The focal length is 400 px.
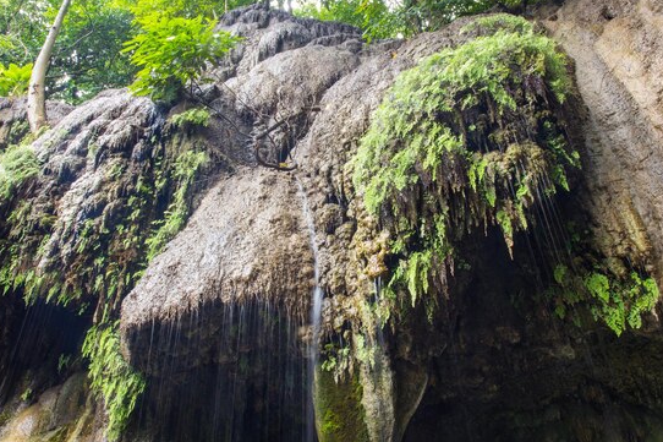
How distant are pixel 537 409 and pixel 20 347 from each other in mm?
7994

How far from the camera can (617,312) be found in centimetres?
376

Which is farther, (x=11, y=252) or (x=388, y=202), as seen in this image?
(x=11, y=252)

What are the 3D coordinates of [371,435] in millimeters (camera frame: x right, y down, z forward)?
(416, 2198, 4166)

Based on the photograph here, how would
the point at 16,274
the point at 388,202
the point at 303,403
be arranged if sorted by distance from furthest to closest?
the point at 16,274 > the point at 303,403 > the point at 388,202

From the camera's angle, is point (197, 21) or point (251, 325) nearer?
point (251, 325)

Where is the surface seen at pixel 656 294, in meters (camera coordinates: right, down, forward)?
(2.97, 0.67, 3.55)

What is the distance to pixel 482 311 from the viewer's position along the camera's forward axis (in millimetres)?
4847

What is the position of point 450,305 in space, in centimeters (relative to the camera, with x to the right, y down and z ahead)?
(130, 91, 431)

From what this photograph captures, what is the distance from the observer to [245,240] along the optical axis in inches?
197

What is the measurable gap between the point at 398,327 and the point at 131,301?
3.22m

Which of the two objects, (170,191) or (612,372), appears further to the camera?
(170,191)

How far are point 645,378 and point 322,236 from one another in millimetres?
3964

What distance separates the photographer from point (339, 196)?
5.14 m

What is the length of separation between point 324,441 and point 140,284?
295 cm

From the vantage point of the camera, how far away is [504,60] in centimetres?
406

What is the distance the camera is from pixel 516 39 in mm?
4134

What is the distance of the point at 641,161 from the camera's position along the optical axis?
3989 millimetres

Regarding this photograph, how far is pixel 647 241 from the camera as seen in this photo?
370 cm

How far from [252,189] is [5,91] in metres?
9.25

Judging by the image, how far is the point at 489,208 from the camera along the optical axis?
12.4ft

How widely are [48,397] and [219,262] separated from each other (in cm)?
416

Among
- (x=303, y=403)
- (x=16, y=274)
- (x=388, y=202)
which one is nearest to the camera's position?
(x=388, y=202)
